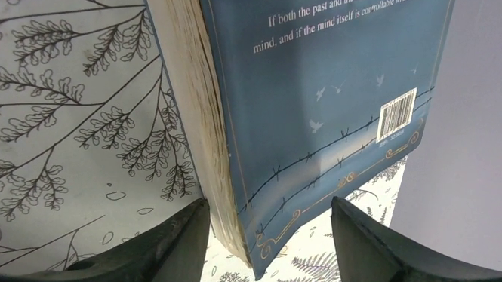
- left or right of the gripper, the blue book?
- right
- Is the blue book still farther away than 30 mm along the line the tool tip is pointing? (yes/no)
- no
